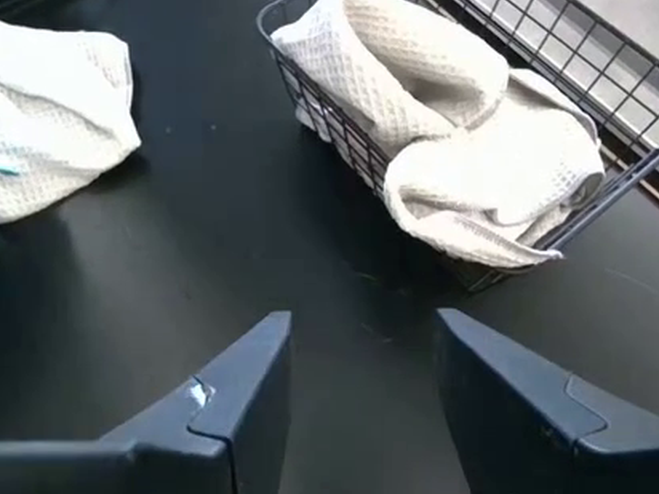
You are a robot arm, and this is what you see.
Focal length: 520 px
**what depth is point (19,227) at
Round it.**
It's 0.46 metres away.

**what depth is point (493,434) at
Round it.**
It's 0.08 metres away.

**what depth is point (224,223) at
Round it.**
It's 0.47 metres away.

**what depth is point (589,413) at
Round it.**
It's 0.07 metres away.

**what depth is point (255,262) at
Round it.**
It's 0.45 metres away.

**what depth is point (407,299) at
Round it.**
It's 0.44 metres away.

